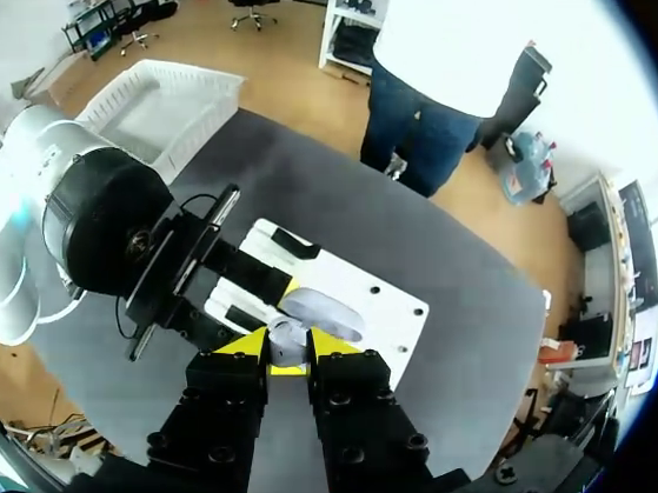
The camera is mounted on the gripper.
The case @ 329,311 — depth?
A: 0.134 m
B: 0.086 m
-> A: 0.134 m
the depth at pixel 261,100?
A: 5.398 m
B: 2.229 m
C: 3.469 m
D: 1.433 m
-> D: 1.433 m
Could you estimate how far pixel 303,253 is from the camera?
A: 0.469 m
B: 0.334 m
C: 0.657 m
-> B: 0.334 m
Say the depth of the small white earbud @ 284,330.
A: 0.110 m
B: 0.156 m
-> A: 0.110 m
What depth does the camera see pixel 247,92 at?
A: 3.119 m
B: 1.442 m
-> B: 1.442 m
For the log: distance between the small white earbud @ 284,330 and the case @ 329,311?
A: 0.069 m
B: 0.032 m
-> B: 0.032 m
